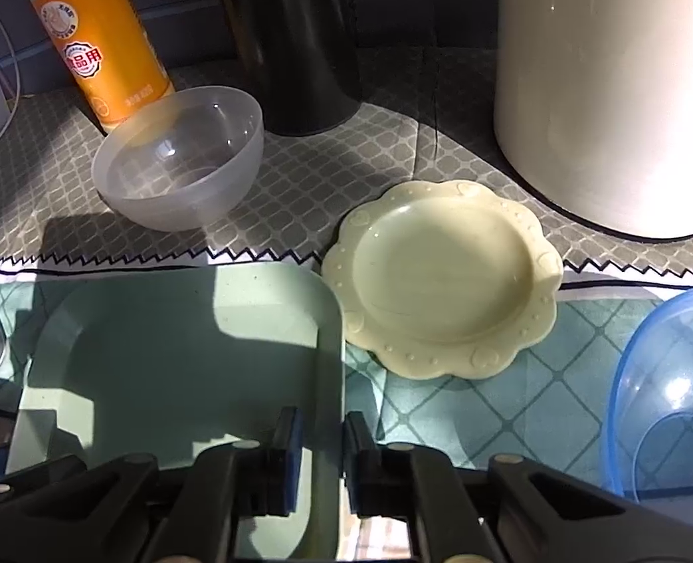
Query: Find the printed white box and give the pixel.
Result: This photo doesn't show any printed white box.
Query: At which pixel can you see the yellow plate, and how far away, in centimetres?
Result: <441, 279>, 20 centimeters
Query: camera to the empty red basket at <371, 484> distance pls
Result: I can't tell, because I don't see any empty red basket.
